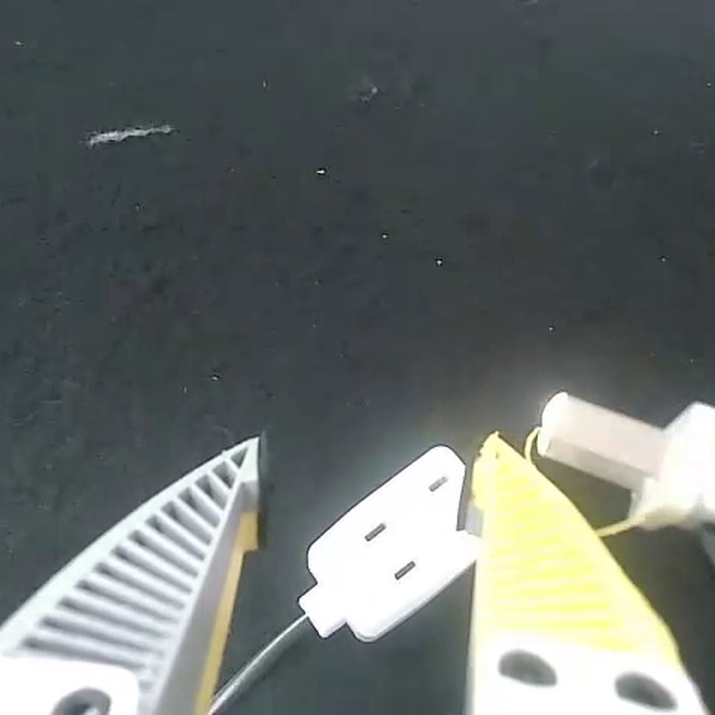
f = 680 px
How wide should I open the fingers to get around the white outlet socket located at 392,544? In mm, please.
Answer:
Around 29mm across.
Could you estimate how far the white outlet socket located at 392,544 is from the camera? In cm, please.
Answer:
17.3cm.
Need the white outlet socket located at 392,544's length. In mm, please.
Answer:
49mm or so.
